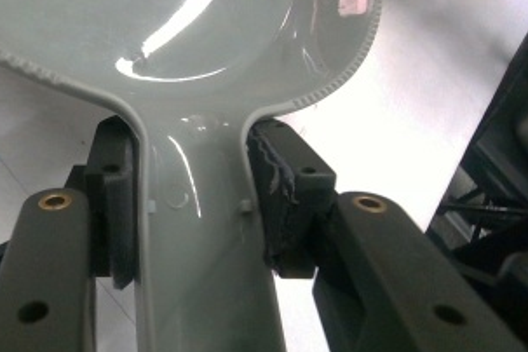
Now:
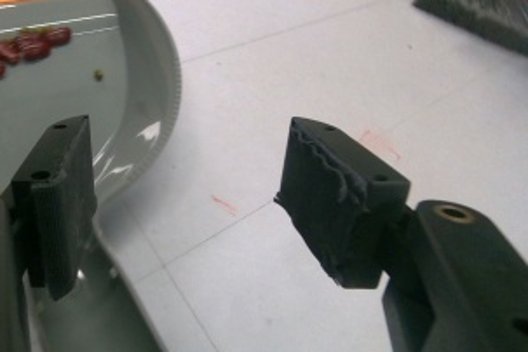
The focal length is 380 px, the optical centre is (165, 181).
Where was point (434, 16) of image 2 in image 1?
out of view
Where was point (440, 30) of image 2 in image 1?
out of view
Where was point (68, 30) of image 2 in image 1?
out of view
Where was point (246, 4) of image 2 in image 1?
out of view
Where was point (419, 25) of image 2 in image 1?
out of view
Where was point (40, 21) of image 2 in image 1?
out of view
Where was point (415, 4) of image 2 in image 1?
out of view
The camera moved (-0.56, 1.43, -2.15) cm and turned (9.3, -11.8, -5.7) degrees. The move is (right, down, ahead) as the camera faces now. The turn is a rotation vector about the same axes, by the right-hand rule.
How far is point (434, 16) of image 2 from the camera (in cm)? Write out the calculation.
Same point in image 1: out of view, so can't triangulate
Estimated depth ≈ 30.9 cm
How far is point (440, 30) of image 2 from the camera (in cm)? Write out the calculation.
Same point in image 1: out of view, so can't triangulate
Estimated depth ≈ 30.0 cm
